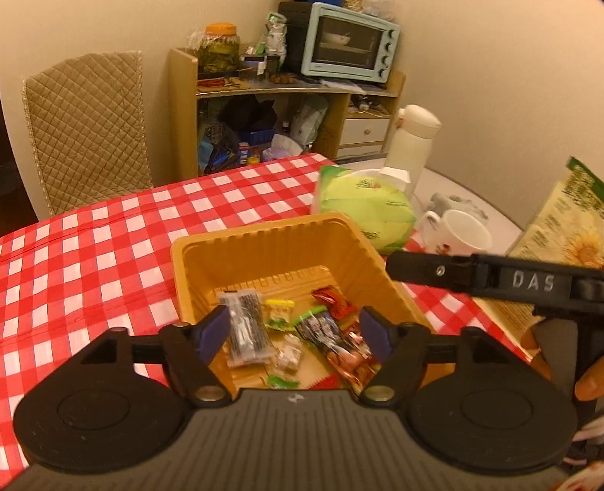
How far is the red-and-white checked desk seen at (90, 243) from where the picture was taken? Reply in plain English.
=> Around 33.2 cm.
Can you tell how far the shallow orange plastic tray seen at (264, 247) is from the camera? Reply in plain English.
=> About 32.8 cm from the camera.
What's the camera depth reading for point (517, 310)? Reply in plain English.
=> Somewhere near 32.3 cm.
